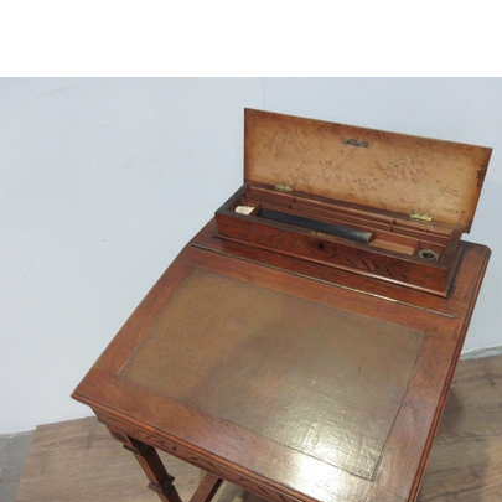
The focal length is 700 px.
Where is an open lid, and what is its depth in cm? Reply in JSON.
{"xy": [366, 166], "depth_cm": 116.1}
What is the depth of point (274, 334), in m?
1.089
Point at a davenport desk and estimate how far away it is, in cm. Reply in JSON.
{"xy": [296, 345], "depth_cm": 107.4}
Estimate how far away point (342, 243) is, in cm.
113.1
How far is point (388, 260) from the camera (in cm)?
111.4
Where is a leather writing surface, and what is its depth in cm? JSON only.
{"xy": [279, 368], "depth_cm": 105.2}
